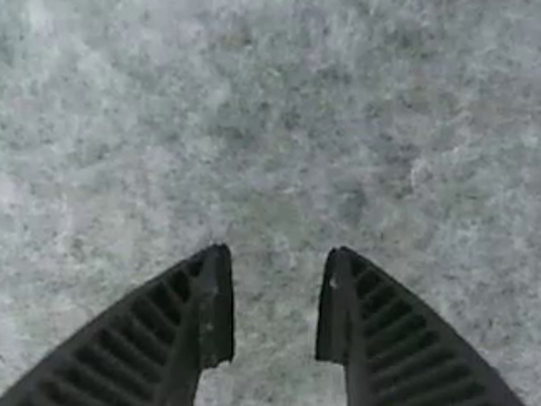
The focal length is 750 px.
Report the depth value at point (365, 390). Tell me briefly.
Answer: Roughly 0.099 m from the viewpoint.
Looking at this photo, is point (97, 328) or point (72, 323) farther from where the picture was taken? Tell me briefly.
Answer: I'd go with point (72, 323).
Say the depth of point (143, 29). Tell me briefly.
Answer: The depth is 0.132 m.
